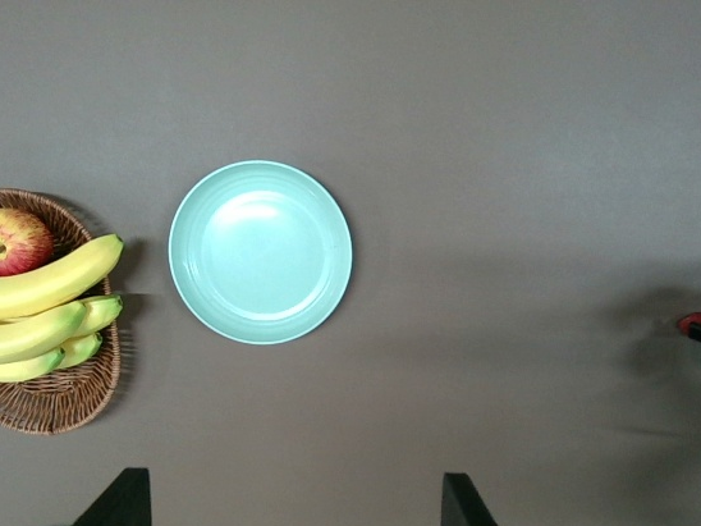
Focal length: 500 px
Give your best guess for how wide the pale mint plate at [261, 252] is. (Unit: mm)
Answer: 197 millimetres
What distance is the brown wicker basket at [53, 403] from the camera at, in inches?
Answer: 23.1 inches
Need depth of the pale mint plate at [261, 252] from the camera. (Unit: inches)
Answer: 21.8 inches
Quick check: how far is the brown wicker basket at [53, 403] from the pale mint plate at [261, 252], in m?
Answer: 0.311 metres
